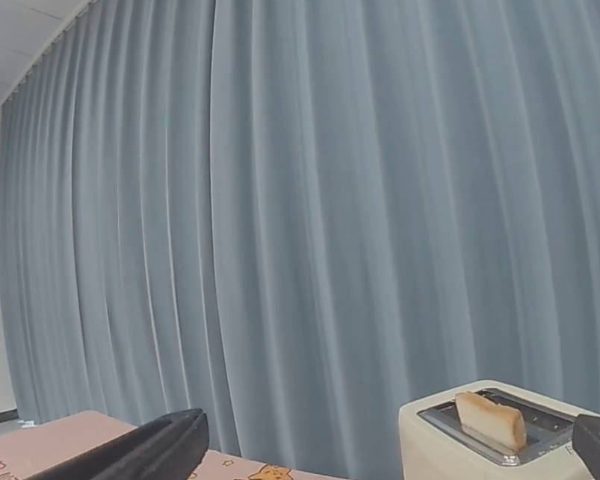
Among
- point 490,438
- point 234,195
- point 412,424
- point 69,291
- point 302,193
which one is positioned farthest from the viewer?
point 69,291

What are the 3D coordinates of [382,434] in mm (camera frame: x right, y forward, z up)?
(214, 1023, -558)

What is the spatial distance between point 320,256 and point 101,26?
207.1cm

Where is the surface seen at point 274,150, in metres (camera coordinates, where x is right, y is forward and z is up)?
(-0.086, 1.237, 0.284)

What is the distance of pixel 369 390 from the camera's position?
1.04 metres

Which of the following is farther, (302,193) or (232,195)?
(232,195)

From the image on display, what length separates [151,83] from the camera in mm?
1673

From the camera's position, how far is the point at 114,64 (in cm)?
192.3

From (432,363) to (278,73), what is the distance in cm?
101.7

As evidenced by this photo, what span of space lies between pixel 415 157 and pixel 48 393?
2915mm

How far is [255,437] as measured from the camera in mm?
1264

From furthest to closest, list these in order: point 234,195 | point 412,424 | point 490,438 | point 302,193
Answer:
point 234,195, point 302,193, point 412,424, point 490,438

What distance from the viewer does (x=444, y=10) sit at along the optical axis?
91.8 centimetres

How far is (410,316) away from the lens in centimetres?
95.5

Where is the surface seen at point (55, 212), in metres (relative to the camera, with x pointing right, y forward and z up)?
(-1.529, 2.303, 0.159)

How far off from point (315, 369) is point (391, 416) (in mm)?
284

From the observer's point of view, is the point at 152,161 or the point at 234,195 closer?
the point at 234,195

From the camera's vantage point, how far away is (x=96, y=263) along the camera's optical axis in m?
1.96

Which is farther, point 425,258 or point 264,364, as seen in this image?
point 264,364

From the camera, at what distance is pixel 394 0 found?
1.02 m

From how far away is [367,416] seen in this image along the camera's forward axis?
3.437 feet

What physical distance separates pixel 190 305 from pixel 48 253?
1.53 m

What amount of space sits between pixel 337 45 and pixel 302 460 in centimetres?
130.3
